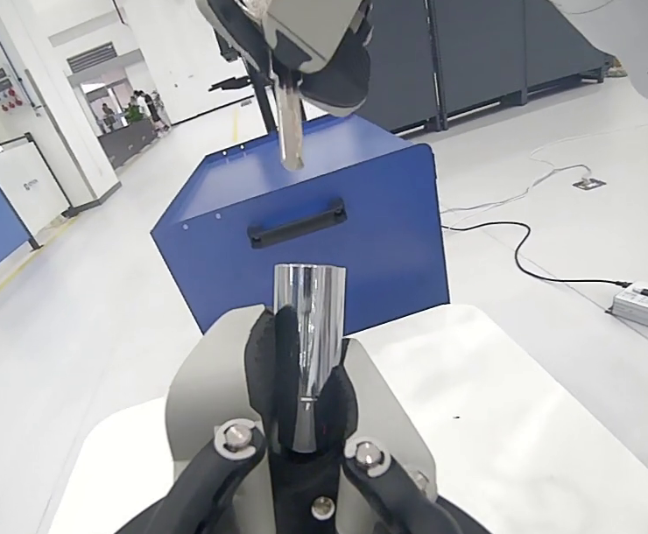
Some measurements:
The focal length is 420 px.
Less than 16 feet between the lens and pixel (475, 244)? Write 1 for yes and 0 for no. 1
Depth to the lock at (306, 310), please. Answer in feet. 0.4
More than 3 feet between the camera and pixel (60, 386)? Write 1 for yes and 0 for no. 1
